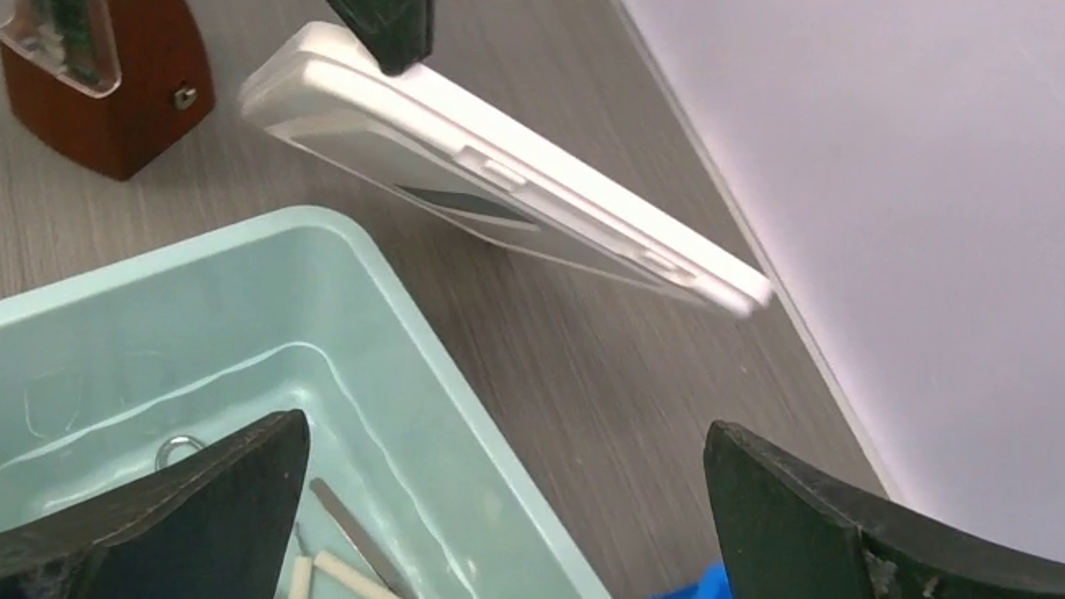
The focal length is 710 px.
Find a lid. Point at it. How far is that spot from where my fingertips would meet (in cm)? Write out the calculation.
Where the fingertips would meet: pixel (499, 432), depth ~ 14.9 cm
Lid: pixel (401, 130), depth ~ 22.4 cm
Ahead = object depth - fingertip depth = 22.4 - 14.9 = 7.5 cm
Right of the fingertips ~ -3.3 cm
Down from the fingertips ~ -8.8 cm
Total distance = sqrt(ahead**2 + right**2 + down**2) = sqrt(7.5**2 + (-3.3)**2 + (-8.8)**2) = 12.0 cm
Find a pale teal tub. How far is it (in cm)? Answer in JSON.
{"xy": [31, 395], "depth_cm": 30.7}
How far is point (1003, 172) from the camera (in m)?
0.45
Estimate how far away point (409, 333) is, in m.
0.32
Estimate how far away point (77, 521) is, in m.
0.09
